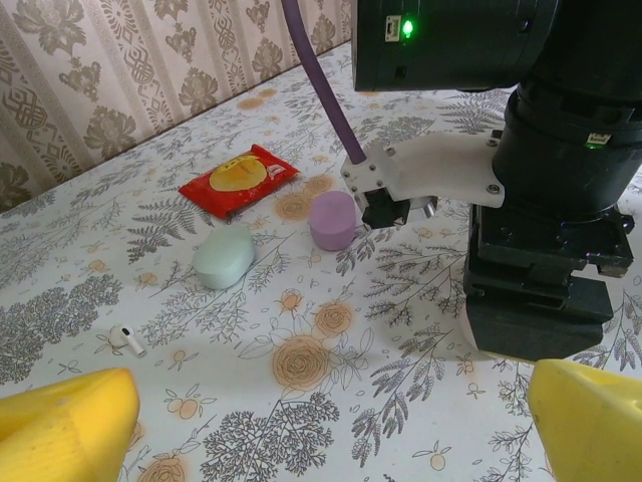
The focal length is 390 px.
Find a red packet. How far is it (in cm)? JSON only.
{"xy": [242, 181], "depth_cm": 40.8}
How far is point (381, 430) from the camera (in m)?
0.232
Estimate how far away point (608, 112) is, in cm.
13.7
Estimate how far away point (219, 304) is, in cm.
31.3
